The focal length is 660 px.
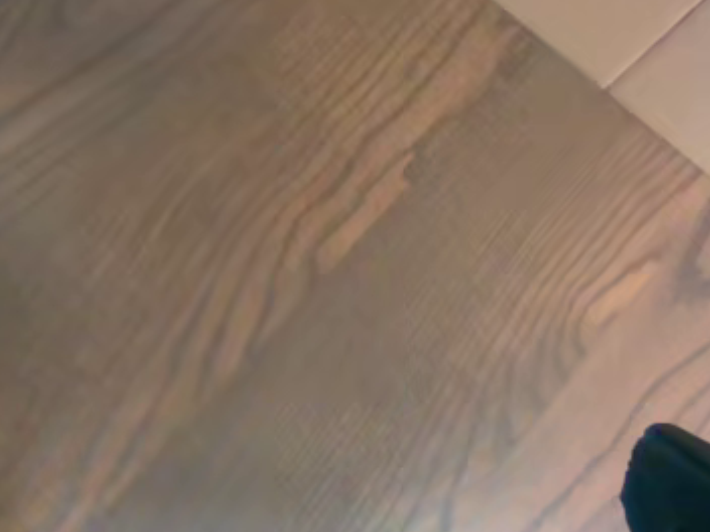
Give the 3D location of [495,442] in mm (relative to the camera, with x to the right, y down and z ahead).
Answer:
(97, 125, 483)

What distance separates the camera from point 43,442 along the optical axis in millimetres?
424

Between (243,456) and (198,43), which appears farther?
(198,43)

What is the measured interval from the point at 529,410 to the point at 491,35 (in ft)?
0.996

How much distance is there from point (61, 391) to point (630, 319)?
1.378 feet

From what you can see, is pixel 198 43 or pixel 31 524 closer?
pixel 31 524

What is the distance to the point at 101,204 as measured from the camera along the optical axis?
1.536 ft

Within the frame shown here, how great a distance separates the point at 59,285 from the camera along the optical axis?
449mm

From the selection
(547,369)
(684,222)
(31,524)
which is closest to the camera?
(31,524)

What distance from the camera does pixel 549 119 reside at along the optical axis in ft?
1.803

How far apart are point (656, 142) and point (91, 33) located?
46.5 centimetres

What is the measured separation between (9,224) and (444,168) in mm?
334

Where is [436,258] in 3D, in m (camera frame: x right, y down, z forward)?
(0.059, -0.006, 0.506)

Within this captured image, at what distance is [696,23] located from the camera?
585mm

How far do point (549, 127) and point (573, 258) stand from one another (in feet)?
0.357

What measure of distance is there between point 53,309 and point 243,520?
198 millimetres

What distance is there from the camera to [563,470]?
48.7 cm

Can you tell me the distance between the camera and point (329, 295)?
0.484 m

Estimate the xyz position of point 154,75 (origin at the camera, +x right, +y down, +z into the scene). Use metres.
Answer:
(-0.159, -0.151, 0.498)

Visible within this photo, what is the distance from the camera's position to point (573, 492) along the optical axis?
0.485 metres

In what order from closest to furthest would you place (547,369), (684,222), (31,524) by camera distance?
1. (31,524)
2. (547,369)
3. (684,222)

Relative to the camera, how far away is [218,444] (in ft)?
1.463

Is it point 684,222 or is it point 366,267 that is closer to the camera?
point 366,267
